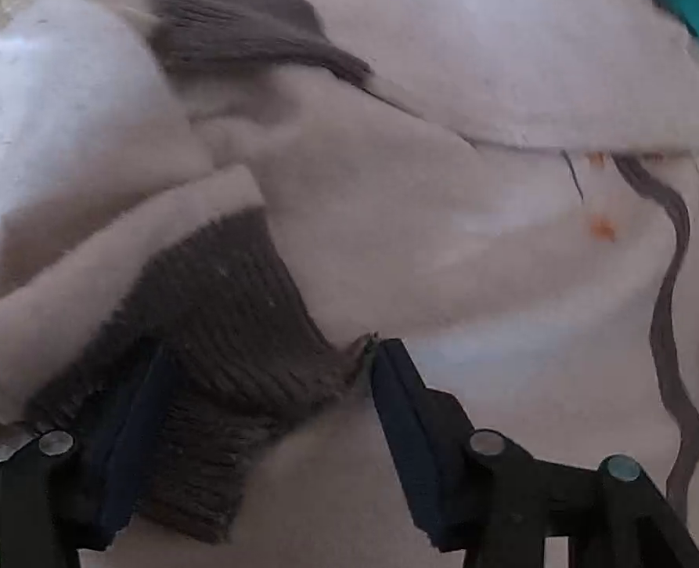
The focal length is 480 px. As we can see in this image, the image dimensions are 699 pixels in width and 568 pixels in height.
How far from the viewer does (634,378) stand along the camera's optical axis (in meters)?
0.206

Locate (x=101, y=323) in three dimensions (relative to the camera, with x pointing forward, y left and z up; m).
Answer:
(0.110, 0.062, -0.011)

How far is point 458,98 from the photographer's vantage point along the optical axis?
216mm

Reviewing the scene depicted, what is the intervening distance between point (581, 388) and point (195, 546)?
16.6 centimetres

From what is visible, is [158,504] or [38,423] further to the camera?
[158,504]

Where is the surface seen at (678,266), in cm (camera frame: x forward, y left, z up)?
(23.7, -19.6, 0.3)

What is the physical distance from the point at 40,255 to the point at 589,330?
218 millimetres

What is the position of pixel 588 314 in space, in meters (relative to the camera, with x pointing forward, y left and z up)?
(0.202, -0.110, -0.017)

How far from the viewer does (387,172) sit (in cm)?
19.0

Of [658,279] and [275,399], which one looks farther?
[658,279]

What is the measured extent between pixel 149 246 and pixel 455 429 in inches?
3.47

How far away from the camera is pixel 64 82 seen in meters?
0.123

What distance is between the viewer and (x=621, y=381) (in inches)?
8.02

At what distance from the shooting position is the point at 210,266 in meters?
0.134

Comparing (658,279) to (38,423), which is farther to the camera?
(658,279)

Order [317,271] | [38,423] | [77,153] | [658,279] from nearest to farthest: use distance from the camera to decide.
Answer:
[38,423] → [77,153] → [317,271] → [658,279]

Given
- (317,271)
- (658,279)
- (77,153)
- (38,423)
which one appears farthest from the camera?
(658,279)

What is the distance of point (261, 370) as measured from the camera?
0.138 metres

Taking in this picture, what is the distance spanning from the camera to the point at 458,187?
20.3 centimetres

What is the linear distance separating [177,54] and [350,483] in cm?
16.9

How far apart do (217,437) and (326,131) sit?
11.8 cm

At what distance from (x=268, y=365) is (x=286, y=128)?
0.087 meters

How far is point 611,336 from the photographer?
0.679 feet
